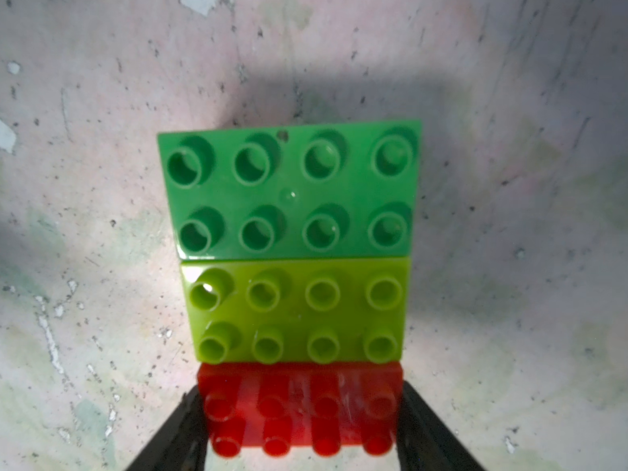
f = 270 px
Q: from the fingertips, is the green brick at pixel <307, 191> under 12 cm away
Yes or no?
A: Yes.
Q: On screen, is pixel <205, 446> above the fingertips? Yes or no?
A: No.
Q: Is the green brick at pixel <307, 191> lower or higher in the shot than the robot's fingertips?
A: Higher.
